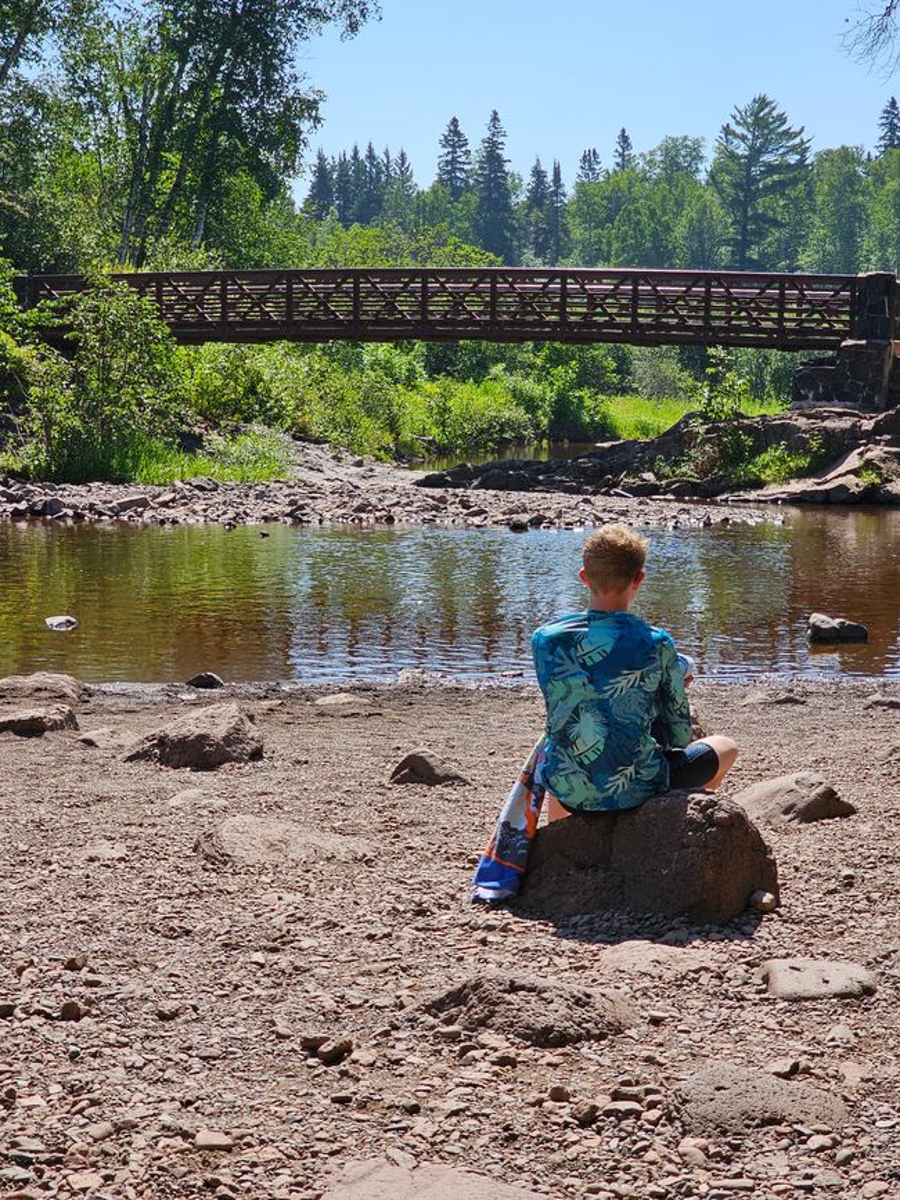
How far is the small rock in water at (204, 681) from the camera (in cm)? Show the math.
Opposite edges: (184, 682), (223, 680)
True span ≈ 28.8 cm
Apparent span = sqrt((223 - 184)^2 + (682 - 680)^2) = 39 px
Focal length ≈ 1410 px
Distance = focal length * true span / apparent span = 1410 * 28.8 / 39 = 1041.2 cm
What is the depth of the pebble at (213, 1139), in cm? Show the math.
Opposite edges: (193, 1139), (234, 1144)
True span ≈ 9.3 cm
Apparent span = sqrt((234 - 193)^2 + (1144 - 1139)^2) = 41 px
Distance = focal length * true span / apparent span = 1410 * 9.3 / 41 = 319.8 cm
